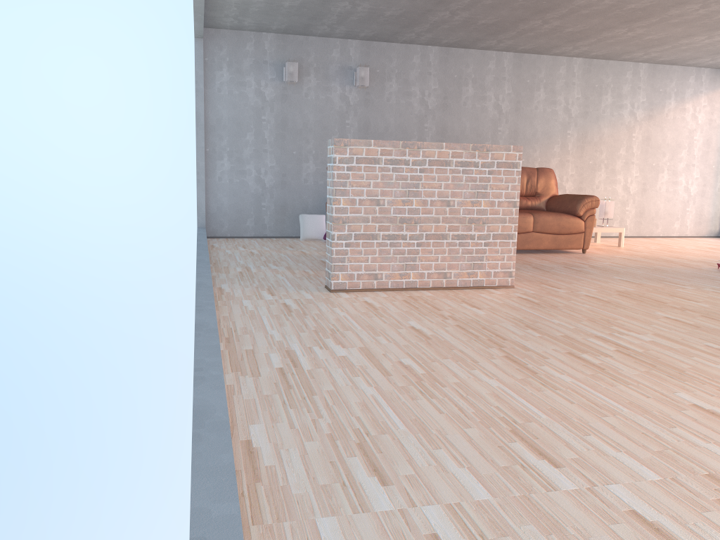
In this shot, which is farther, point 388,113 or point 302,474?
point 388,113

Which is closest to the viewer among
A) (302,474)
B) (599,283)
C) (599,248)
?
(302,474)

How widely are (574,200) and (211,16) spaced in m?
4.48

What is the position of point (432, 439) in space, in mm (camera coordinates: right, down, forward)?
(229, 535, 1965)

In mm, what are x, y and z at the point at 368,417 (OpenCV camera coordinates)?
(28, 504, 2134)

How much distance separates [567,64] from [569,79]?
0.68ft

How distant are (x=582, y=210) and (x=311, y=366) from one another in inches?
202

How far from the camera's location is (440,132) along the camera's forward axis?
8.20 meters

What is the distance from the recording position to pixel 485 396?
2.37m

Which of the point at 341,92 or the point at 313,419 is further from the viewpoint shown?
the point at 341,92

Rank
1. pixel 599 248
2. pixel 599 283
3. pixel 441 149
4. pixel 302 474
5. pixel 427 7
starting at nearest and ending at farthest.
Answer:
pixel 302 474 → pixel 441 149 → pixel 599 283 → pixel 427 7 → pixel 599 248

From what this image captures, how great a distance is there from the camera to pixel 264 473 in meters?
1.72

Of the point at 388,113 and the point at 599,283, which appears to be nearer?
the point at 599,283

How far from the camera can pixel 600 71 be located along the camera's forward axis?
8634 mm

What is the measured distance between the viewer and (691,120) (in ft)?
29.9

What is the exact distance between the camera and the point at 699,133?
30.1 feet

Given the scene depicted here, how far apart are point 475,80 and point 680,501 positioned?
731 centimetres

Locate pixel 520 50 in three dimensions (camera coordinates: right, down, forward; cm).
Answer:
(210, -287, 816)

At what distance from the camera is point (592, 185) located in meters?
8.87

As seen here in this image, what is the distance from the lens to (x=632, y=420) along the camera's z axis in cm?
217

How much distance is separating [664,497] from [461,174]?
310cm

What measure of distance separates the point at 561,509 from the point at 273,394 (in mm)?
1133

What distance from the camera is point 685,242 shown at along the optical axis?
868 centimetres
